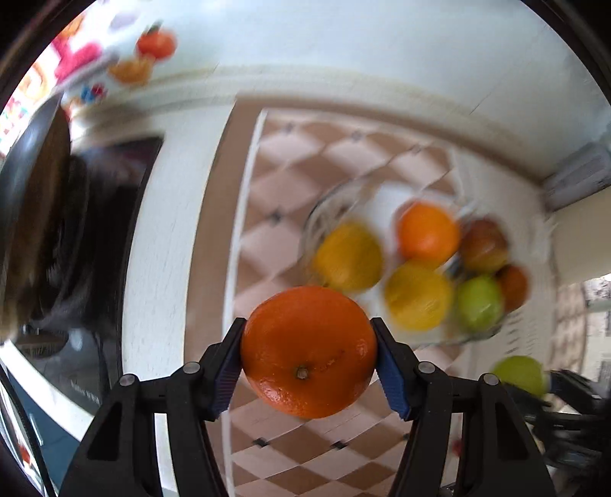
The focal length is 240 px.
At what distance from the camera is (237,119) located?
0.25 m

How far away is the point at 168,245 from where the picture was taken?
219mm

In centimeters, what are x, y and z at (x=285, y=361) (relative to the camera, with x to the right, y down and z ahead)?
(-0.9, 4.0, 8.4)

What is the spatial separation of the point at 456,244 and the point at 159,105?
0.43 m

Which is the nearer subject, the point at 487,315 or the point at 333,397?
the point at 333,397

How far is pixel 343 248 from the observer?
0.558ft

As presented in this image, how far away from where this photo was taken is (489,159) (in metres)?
0.28

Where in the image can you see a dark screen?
(95,249)

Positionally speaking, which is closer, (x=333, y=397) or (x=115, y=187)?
(x=333, y=397)

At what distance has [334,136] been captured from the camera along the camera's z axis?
257 millimetres

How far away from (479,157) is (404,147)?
15.3 centimetres

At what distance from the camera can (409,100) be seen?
0.796 ft

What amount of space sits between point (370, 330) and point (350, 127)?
0.855 ft

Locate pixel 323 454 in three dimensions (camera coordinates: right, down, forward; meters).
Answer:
(0.018, 0.212, 0.189)

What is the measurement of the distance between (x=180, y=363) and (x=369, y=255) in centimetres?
21.0

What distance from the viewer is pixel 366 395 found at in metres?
0.21

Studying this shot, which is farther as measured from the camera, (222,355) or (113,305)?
(113,305)

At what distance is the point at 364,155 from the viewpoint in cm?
25.5
